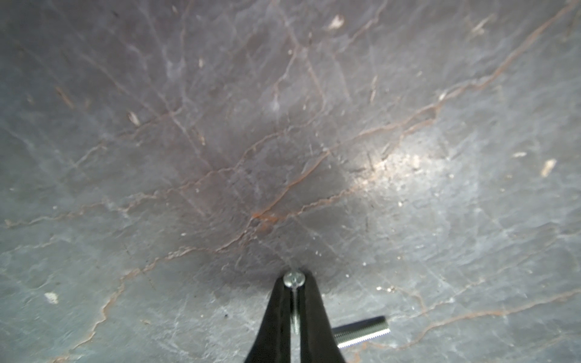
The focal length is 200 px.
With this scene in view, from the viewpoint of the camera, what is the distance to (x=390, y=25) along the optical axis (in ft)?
0.186

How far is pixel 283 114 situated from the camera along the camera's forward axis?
2.59 inches

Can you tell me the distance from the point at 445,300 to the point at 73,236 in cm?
16.8

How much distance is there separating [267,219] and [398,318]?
3.29 inches

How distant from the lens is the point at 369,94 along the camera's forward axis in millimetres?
63

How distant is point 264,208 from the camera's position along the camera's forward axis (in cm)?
7.9

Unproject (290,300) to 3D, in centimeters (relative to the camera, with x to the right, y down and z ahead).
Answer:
(-0.1, 5.1, 8.8)

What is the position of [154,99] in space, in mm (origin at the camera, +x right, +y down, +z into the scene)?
(-44, -23, 65)

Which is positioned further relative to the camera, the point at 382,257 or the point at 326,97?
the point at 382,257

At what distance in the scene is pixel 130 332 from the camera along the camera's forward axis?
0.355 feet

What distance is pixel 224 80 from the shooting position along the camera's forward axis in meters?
0.062

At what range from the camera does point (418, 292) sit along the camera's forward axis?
0.095 meters

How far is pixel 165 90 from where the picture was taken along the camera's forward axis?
64 mm

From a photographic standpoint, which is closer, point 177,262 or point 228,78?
point 228,78

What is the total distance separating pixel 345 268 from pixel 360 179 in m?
0.040

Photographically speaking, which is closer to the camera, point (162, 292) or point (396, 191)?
point (396, 191)

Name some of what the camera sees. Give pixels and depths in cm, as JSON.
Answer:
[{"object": "bench", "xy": [220, 157], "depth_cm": 7.1}]
